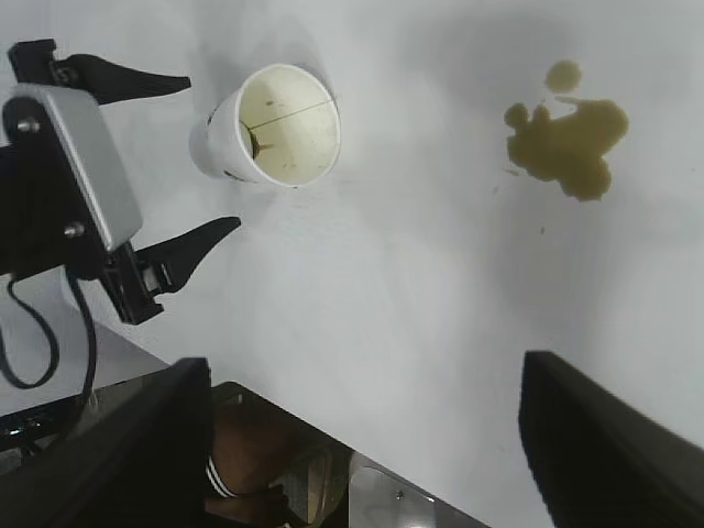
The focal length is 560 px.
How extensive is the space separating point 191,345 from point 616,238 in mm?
398

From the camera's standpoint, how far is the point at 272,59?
1.490 ft

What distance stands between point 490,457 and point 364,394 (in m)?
0.101

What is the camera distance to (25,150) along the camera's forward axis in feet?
0.779

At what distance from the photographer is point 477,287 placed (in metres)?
0.353

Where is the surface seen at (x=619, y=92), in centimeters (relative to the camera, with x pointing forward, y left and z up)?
(29.4, -13.7, 8.2)

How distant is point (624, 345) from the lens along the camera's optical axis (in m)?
0.302

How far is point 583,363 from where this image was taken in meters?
0.316

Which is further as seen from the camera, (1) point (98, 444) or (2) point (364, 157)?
(2) point (364, 157)

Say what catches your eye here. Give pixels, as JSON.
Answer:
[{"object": "cup", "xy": [277, 124]}]

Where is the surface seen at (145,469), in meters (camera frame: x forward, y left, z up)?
(0.089, 0.033, -0.034)

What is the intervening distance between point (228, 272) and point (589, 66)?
1.097 feet

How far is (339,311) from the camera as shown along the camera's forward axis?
42.6 cm

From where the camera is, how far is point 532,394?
0.372 feet

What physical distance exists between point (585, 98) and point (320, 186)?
0.197 meters

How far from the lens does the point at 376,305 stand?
40.4cm

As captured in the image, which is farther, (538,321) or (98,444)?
(538,321)
